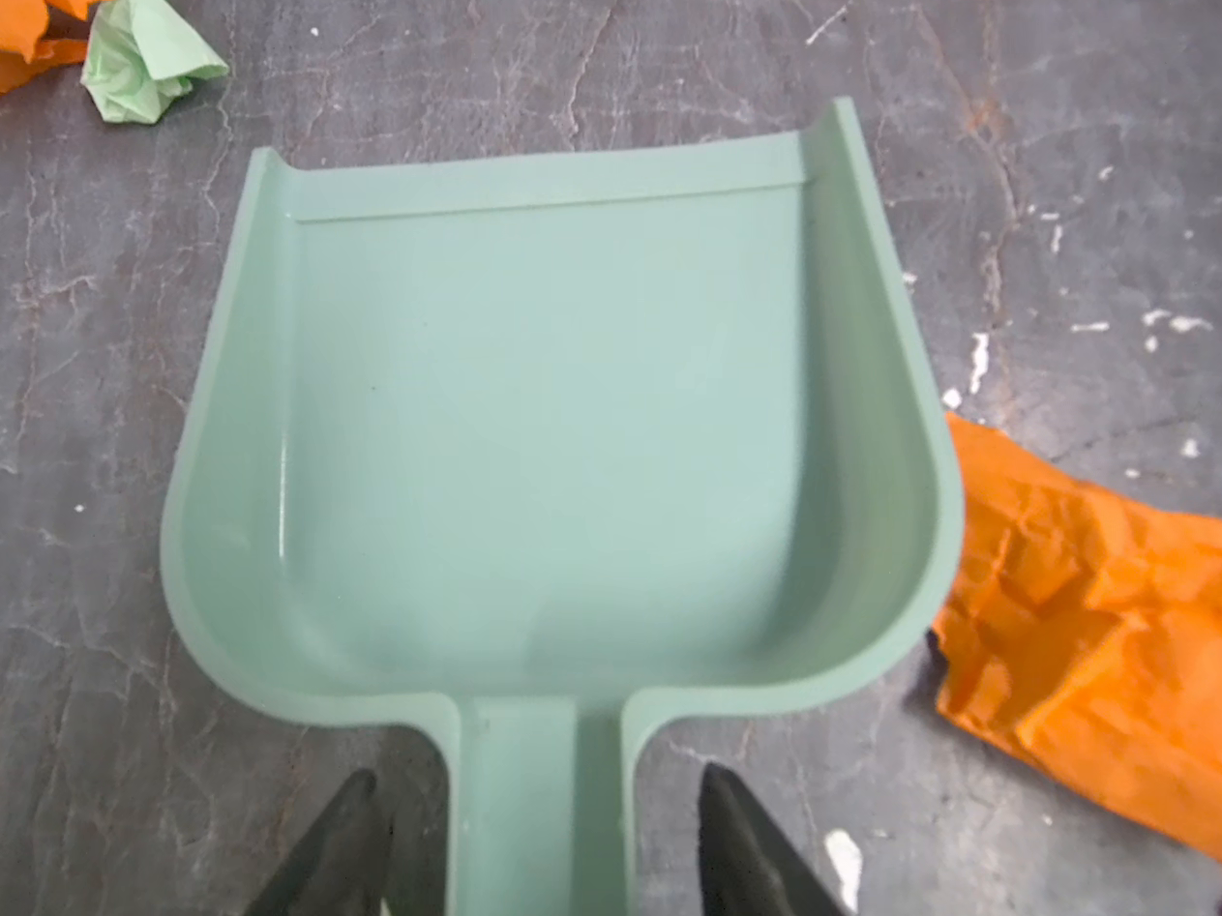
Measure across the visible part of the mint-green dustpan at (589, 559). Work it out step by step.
Actual size ≈ 13.3 cm
Opposite edges: (167, 596), (960, 528)
Apparent size = √((960 − 167)² + (596 − 528)²) = 796 px
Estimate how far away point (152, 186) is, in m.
0.179
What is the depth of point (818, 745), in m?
0.123
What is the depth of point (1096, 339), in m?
0.140
